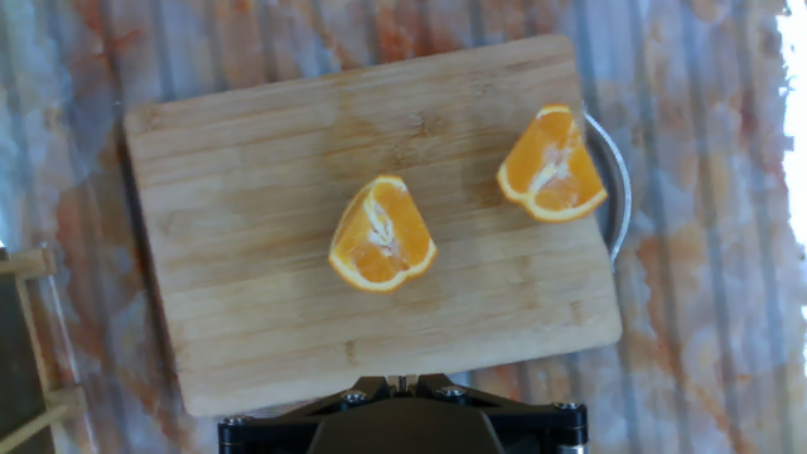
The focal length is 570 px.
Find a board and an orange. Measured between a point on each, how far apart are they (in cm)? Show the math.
Board: at (256, 158), depth ≈ 42.5 cm
Orange: at (382, 254), depth ≈ 39.0 cm
Offset across the image ≈ 11.9 cm
Depth offset = 42.5 − 39.0 = 3.5 cm
Total distance = √(offset across the image² + depth offset²) = √(11.9² + 3.5²) = 12.4 cm
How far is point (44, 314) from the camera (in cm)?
44.8
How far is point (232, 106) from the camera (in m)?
0.423
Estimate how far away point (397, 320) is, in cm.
42.9
